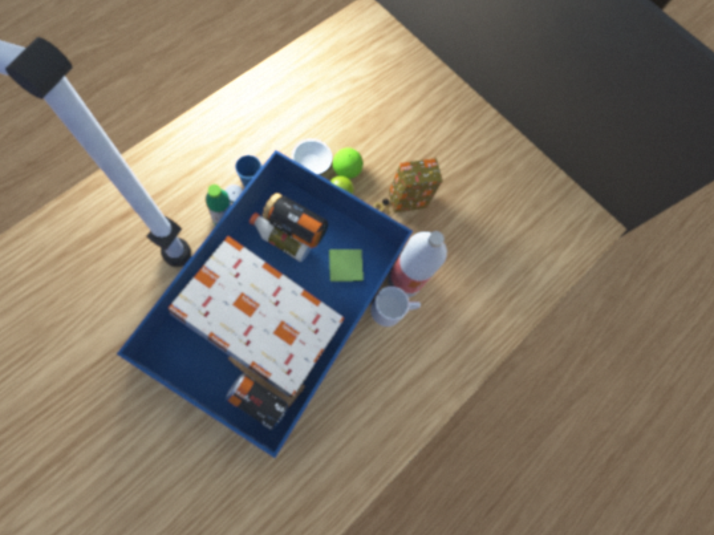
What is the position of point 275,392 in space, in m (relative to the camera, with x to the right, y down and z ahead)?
(-0.185, 0.282, 1.179)

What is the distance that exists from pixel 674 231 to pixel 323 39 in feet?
6.539

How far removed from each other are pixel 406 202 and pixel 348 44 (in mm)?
570

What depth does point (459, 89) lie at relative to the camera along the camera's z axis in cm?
155.6

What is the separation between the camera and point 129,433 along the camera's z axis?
115.9 centimetres

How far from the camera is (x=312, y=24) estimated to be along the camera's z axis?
2.678 meters

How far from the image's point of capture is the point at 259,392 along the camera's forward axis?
3.652 ft

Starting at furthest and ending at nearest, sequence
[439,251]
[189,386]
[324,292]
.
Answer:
1. [324,292]
2. [189,386]
3. [439,251]

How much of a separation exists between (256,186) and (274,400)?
52.3 cm

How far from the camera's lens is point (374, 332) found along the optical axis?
1297 mm

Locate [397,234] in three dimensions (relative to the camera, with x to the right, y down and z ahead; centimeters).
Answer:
(10.1, -8.4, 130.9)

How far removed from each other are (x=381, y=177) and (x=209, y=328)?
24.74 inches

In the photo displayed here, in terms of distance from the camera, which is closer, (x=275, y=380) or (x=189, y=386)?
(x=275, y=380)

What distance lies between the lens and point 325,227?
1.246 metres

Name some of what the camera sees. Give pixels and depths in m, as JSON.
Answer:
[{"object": "bowl", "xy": [312, 155], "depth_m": 1.423}, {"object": "bottle", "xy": [280, 238], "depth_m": 1.278}, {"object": "box", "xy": [256, 316], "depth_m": 1.152}, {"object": "mug", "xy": [392, 305], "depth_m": 1.319}]

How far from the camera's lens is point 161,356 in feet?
3.985

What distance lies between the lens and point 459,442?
6.962 feet

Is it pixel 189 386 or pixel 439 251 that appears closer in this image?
pixel 439 251
